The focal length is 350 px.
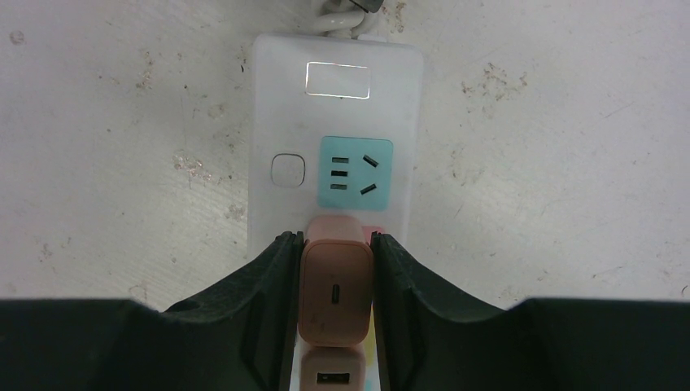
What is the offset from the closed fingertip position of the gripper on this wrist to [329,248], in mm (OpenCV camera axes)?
(-2, 1, -21)

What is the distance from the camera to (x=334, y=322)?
0.13 meters

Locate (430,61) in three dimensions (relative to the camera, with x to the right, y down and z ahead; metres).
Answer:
(0.048, -0.072, 0.191)

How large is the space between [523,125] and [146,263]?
0.23 meters

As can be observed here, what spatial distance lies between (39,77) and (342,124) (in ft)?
0.51

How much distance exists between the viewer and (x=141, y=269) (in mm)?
198

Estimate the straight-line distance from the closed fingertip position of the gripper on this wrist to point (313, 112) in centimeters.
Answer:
5.8

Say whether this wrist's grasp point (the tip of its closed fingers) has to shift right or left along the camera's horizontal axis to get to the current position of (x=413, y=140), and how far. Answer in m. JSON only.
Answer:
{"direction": "right", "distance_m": 0.037}

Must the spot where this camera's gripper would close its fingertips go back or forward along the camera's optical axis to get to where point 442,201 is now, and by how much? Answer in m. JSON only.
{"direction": "forward", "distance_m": 0.056}

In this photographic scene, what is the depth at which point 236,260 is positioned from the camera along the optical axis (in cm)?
20.2

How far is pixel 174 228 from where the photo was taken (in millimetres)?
195

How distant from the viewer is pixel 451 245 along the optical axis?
0.21 metres

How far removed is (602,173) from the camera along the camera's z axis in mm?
211

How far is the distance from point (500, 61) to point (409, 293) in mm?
165

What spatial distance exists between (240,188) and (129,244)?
6.9 cm

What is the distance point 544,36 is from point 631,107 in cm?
7.0

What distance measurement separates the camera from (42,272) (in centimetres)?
19.3

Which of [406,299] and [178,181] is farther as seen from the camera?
[178,181]

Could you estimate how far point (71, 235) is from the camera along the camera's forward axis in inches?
7.53

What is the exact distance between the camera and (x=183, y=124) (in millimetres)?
186

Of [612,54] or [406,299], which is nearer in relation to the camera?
[406,299]

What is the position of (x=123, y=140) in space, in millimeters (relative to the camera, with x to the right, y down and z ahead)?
(-116, -29, 185)

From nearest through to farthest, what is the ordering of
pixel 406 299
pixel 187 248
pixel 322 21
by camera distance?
pixel 406 299
pixel 322 21
pixel 187 248

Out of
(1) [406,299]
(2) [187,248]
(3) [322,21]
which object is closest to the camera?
(1) [406,299]

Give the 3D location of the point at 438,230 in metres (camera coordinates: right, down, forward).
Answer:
(0.057, 0.021, 0.209)

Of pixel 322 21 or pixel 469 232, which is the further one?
pixel 469 232

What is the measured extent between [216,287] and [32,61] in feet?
0.58
